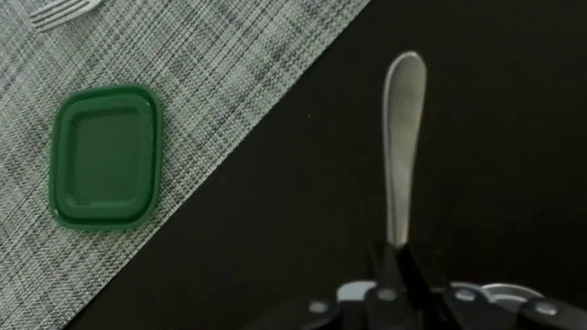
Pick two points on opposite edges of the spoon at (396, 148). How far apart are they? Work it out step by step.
Physical size: about 1.2 cm
Endpoints: (382, 147), (416, 151)
Size in the image = sqrt((416 - 382)^2 + (151 - 147)^2) = 34 px
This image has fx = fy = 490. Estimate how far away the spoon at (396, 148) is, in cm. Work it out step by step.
Depth = focal length * physical size / size in the image = 490 * 1.2 / 34 = 17.3 cm
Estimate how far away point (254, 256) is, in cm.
27.0
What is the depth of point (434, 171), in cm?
23.5
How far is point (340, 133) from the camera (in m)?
0.255
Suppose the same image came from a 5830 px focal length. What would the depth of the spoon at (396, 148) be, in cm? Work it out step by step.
Depth = focal length * physical size / size in the image = 5830 * 1.2 / 34 = 205.8 cm
